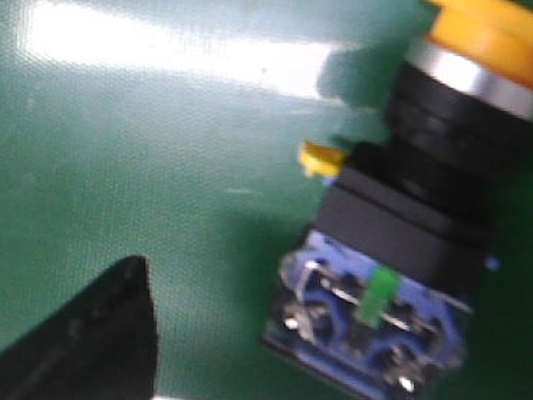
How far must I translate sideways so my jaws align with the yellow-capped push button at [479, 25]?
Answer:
Close to 20 mm to the right.
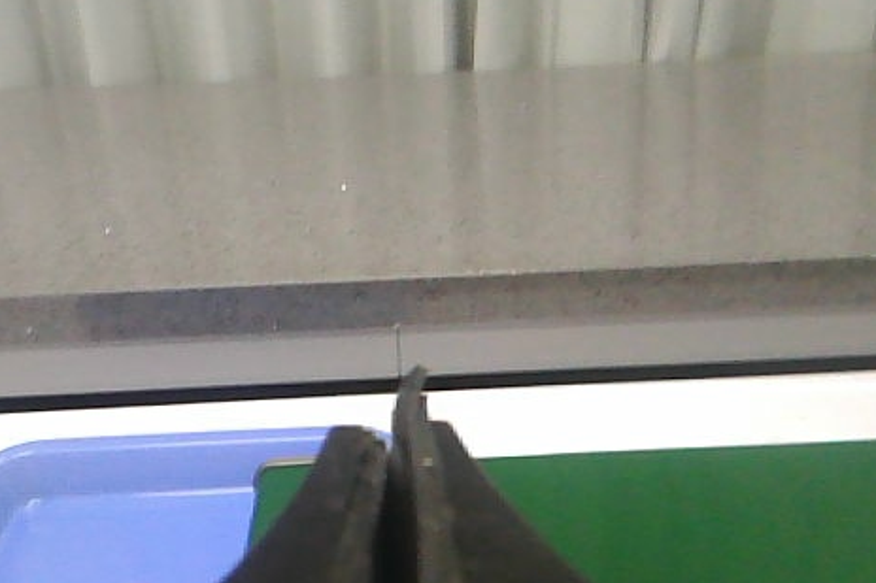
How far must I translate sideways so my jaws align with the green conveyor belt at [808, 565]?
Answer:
Close to 184 mm to the right.
